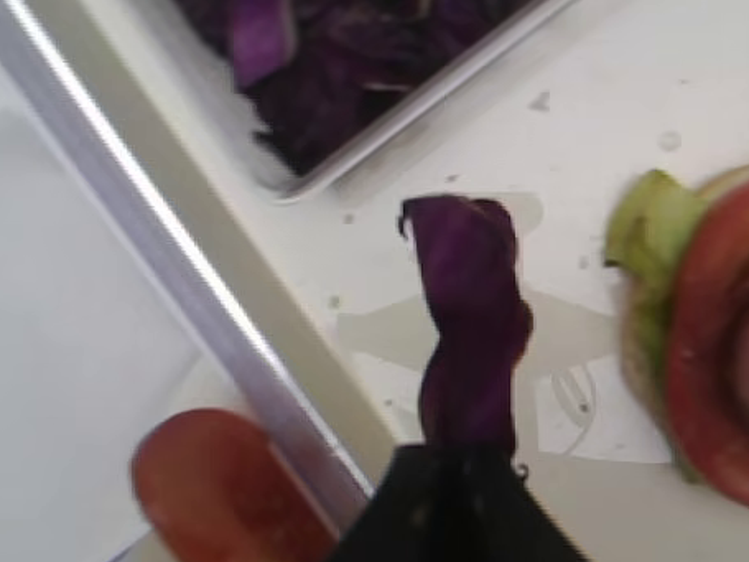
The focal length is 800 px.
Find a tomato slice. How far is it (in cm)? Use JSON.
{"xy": [231, 511], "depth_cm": 20.6}
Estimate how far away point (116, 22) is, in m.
0.24
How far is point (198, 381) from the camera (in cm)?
25.0
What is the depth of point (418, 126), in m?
0.24
